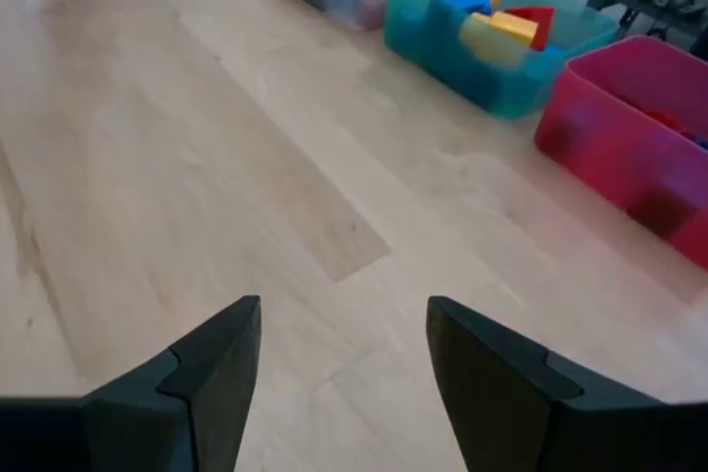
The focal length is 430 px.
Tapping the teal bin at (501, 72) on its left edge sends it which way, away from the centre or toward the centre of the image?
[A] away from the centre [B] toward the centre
A

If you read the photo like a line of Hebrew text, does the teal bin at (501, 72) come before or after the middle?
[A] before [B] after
A

